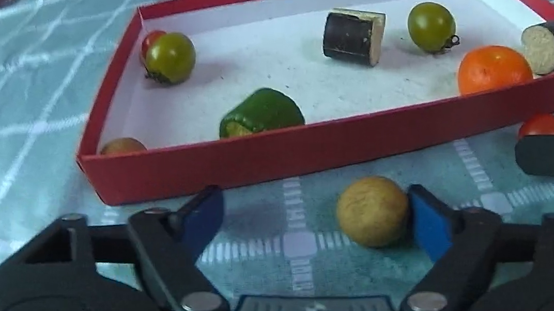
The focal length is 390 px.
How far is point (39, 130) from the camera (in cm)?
22.6
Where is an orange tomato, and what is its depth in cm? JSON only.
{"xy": [494, 66], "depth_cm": 20.0}
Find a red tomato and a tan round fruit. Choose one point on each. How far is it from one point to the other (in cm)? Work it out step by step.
Red tomato: pixel (542, 124), depth: about 17.0 cm
Tan round fruit: pixel (373, 208), depth: about 14.1 cm
Gap across the image: about 9.7 cm
Depth gap = 17.0 - 14.1 = 2.9 cm
Straight-line distance = sqrt(gap across the image^2 + depth gap^2) = sqrt(9.7^2 + 2.9^2) = 10.1 cm
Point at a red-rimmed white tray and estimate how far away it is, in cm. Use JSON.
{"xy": [255, 36], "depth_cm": 30.7}
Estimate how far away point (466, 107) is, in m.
0.181
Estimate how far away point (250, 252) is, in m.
0.152
